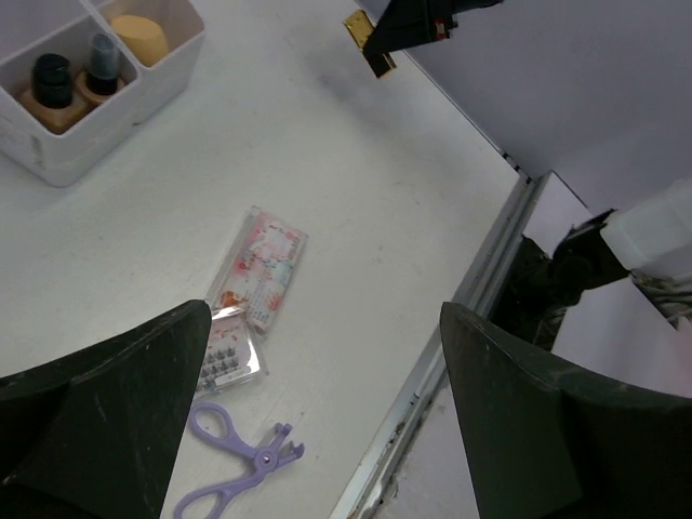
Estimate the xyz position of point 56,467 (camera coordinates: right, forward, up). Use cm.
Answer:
(-4.8, 7.2, -3.5)

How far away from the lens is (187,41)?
37.1 cm

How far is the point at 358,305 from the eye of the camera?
1.440 ft

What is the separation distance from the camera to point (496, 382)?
9.7cm

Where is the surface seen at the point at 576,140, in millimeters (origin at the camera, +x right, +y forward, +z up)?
(390, 686, 201)

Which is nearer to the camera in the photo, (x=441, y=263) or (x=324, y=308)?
(x=324, y=308)

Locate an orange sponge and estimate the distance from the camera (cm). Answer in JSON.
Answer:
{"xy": [141, 32], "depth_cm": 33.8}

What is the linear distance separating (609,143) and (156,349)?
2.497 feet

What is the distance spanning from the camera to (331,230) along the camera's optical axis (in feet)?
1.50

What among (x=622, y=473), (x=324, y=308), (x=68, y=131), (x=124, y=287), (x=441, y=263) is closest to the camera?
(x=622, y=473)

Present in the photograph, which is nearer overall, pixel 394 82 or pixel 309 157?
pixel 309 157

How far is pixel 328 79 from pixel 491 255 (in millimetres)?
320

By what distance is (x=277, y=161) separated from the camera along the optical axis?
0.46m

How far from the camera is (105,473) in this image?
8.7cm

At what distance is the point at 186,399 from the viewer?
0.427 ft

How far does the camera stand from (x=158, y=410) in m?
0.11

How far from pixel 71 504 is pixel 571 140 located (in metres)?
0.79
